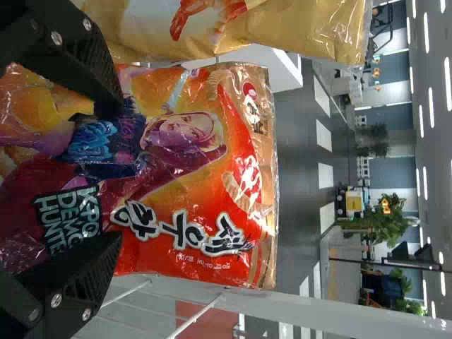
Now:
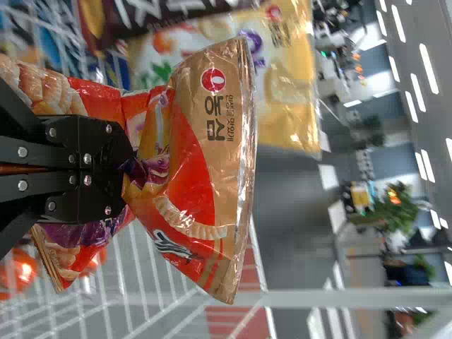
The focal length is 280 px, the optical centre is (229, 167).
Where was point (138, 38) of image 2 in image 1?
out of view
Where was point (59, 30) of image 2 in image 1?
out of view
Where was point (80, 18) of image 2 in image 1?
out of view
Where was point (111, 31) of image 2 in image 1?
out of view
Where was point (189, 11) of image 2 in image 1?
out of view
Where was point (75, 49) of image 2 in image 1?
out of view
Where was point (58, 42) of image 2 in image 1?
out of view
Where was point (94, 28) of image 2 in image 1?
out of view
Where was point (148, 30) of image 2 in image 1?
out of view
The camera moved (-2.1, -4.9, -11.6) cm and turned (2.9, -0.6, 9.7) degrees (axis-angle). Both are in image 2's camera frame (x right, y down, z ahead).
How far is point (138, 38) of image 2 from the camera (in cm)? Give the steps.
Same point in image 1: out of view, so can't triangulate
Depth: about 33.7 cm
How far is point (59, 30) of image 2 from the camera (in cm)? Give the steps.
Same point in image 1: out of view, so can't triangulate
Depth: about 36.1 cm
